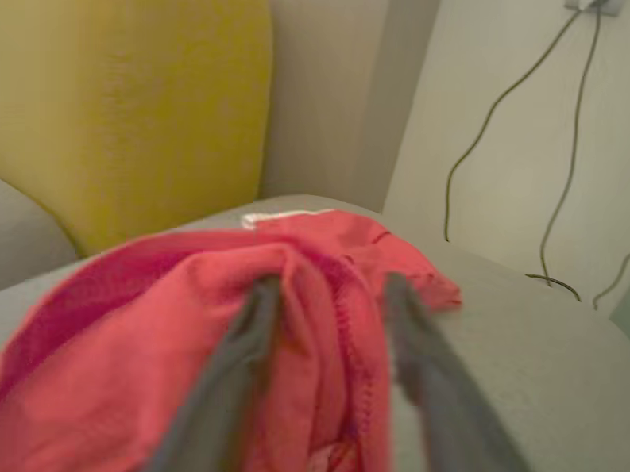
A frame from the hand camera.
Q1. Report the depth value at the spot at pixel [210, 151]. (Unit: millimetres)
A1. About 571 mm.

Q2. Report the depth value at the spot at pixel [122, 140]. (Unit: millimetres)
A2. About 472 mm.

Q3. Report the depth value at the spot at pixel [551, 4]. (Unit: millimetres)
A3. About 606 mm.

